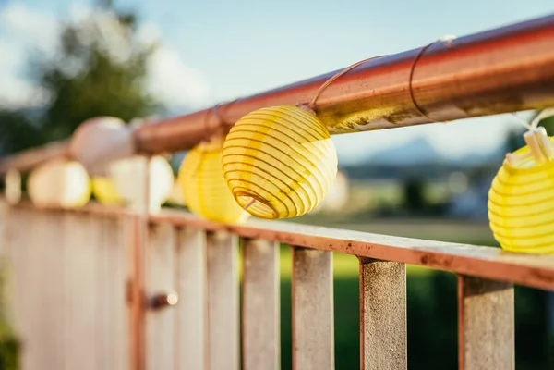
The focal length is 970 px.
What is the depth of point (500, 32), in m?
0.558
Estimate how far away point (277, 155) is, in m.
0.661
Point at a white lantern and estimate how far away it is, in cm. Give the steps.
Pixel: (137, 180)
Opposite edges: (109, 171), (172, 189)
Size in the image = sqrt((172 - 109)**2 + (189 - 171)**2) = 66 px
Physical size ~ 7.3 cm
Distance from the camera = focal length * physical size / size in the image = 970 * 7.3 / 66 = 107.3 cm
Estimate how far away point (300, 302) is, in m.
0.737
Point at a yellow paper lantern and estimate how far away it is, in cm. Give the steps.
Pixel: (279, 162)
Opposite edges: (231, 189), (329, 134)
Size in the image = sqrt((329 - 231)**2 + (189 - 134)**2) = 112 px
Physical size ~ 7.7 cm
Distance from the camera = focal length * physical size / size in the image = 970 * 7.7 / 112 = 66.7 cm
